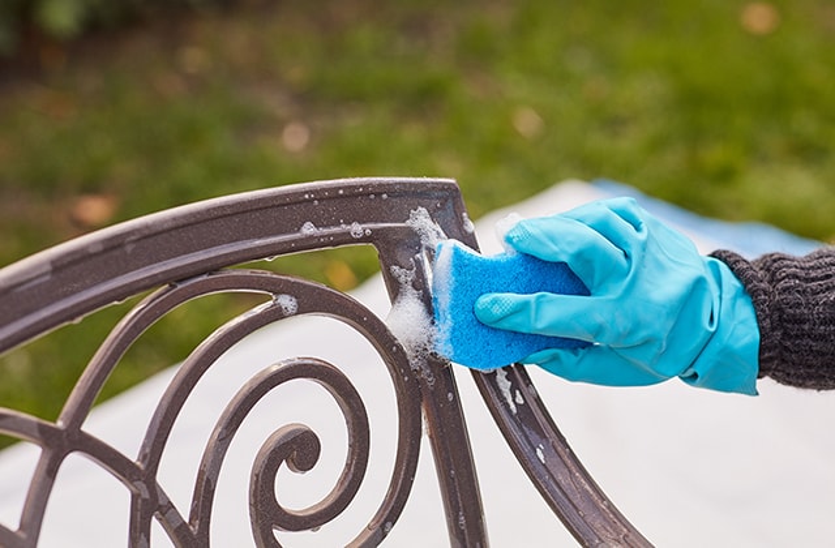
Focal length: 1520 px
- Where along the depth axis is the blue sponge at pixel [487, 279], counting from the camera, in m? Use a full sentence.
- The camera is separated from the blue sponge at pixel [487, 279] by 1.025 m.
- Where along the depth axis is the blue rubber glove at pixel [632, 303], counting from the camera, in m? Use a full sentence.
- The camera is separated from the blue rubber glove at pixel [632, 303] by 1.051 m.
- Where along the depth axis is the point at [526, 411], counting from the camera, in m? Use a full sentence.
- The camera is separated from the point at [526, 411] by 1.054 m.
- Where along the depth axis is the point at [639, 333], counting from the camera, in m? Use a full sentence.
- The camera is separated from the point at [639, 333] by 1.061 m.
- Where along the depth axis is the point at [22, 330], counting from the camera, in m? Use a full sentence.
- The camera is separated from the point at [22, 330] by 0.867 m.
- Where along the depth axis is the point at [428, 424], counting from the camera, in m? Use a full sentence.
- The camera is separated from the point at [428, 424] by 1.038 m.
